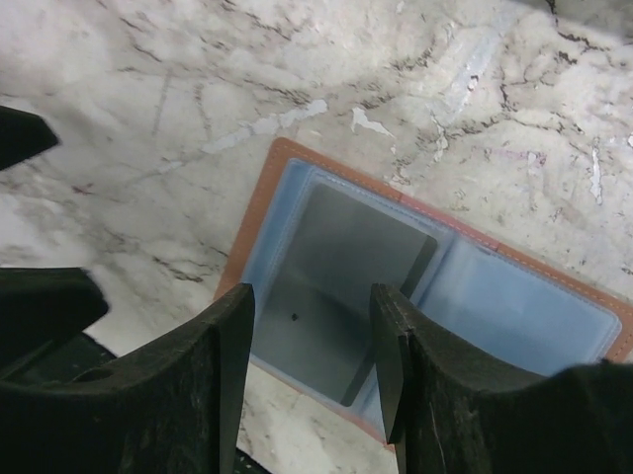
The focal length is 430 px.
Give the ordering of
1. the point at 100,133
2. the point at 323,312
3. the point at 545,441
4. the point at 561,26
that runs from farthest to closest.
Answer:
the point at 100,133 → the point at 323,312 → the point at 561,26 → the point at 545,441

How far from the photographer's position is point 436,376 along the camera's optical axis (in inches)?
2.79

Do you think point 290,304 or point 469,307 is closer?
point 469,307

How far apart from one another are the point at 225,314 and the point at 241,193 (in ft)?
0.317

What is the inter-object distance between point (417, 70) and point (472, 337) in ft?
0.351

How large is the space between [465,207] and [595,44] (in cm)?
7.1

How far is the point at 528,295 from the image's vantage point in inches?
6.28

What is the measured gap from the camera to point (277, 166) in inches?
7.43

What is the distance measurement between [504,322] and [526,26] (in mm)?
110

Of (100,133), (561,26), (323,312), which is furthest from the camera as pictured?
(100,133)

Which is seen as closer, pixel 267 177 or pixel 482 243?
pixel 482 243

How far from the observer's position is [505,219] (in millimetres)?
162

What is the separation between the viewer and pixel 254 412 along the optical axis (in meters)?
0.217

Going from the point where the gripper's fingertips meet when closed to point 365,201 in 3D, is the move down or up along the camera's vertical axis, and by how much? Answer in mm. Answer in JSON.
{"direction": "up", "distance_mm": 33}

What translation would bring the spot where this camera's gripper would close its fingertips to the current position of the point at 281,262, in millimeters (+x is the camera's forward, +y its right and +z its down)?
(43, -14, -8)

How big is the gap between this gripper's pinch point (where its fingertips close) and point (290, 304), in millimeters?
45

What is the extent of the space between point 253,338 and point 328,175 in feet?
0.270

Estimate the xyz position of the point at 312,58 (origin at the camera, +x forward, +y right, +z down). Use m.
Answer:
(0.178, -0.002, -0.074)

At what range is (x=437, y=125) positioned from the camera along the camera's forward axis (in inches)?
6.51

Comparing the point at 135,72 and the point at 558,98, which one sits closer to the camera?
the point at 558,98

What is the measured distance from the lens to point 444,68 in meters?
0.161

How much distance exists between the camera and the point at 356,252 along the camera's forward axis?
17.7 cm

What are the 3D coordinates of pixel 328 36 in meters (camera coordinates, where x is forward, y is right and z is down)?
(0.174, 0.005, -0.082)

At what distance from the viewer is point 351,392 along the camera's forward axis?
0.193m

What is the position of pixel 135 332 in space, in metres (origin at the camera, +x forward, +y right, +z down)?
(0.235, -0.098, 0.052)

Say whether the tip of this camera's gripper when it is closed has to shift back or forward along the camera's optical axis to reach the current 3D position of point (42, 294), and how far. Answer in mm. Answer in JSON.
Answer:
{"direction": "back", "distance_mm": 54}
